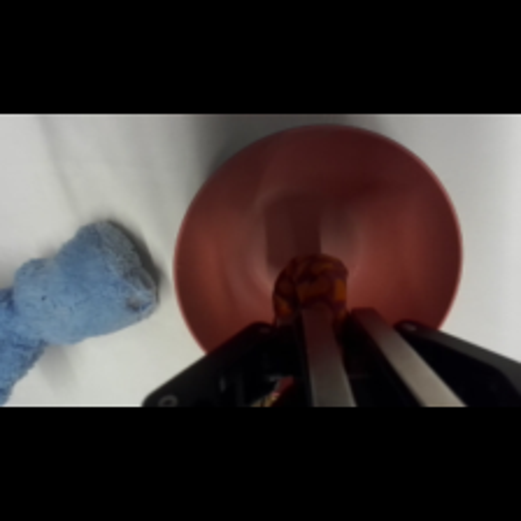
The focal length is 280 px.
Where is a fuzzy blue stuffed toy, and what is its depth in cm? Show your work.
Location: (70, 296)
Edges: (32, 260), (81, 340)
Size in the image = √((81 - 32)² + (340 - 260)²) = 94 px
Real size ≈ 6.5 cm
Depth = focal length · real size / size in the image = 280 · 6.5 / 94 = 19.4 cm
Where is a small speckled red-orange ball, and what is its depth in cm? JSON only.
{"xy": [310, 282], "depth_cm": 13.3}
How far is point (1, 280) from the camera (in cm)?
23.4
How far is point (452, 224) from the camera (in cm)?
16.2
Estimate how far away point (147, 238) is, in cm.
22.3
